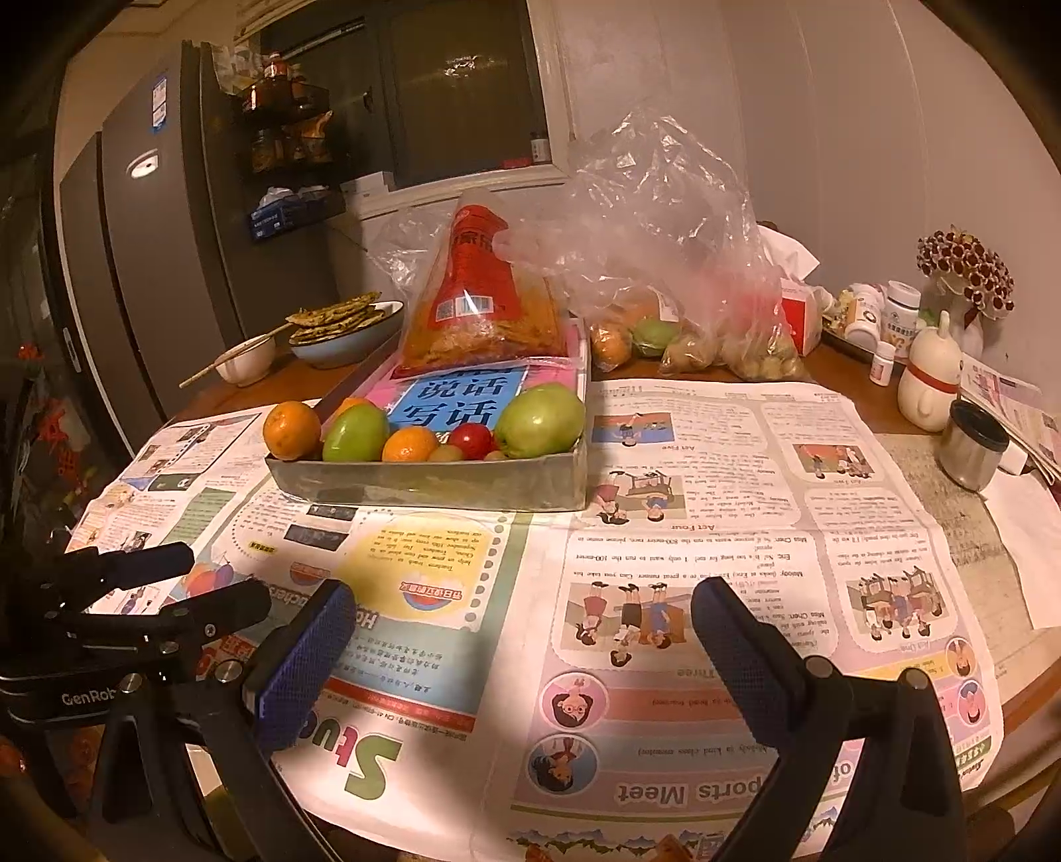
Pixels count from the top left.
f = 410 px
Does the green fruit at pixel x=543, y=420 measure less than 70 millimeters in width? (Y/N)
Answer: Y
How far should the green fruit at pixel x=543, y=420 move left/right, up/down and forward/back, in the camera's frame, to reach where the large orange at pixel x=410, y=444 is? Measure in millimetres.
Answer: 81 millimeters to the left, 10 millimeters down, 40 millimeters forward
